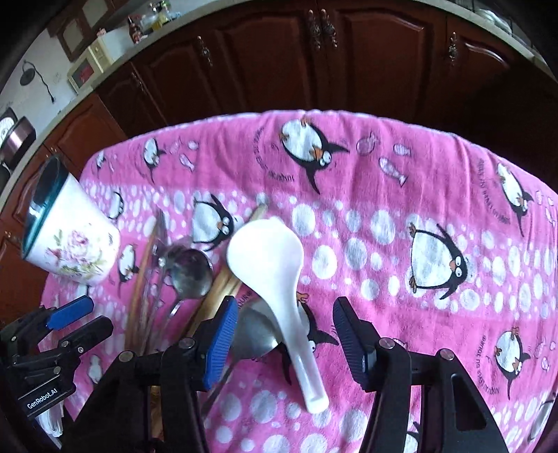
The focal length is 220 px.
Q1. Is the steel spoon located at (x=256, y=336) out past 200 millimetres from the camera?
A1. nope

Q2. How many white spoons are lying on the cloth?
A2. There is one white spoon on the cloth.

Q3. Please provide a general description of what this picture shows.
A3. A black gripper with blue pads is positioned above a pink penguin-patterned cloth on which a white spoon, several metal and wooden utensils and a floral cup are lying, with dark wooden cabinets in the background.

Q4. Tell me: point (x=409, y=300) or point (x=308, y=70), which is nearer the camera?
A4. point (x=409, y=300)

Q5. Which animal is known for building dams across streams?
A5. The beaver is known for building dams across streams.

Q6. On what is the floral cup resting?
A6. The floral cup is resting on the pink patterned cloth.

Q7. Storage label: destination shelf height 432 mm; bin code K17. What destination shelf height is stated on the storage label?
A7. The stated destination shelf height is 432 mm.

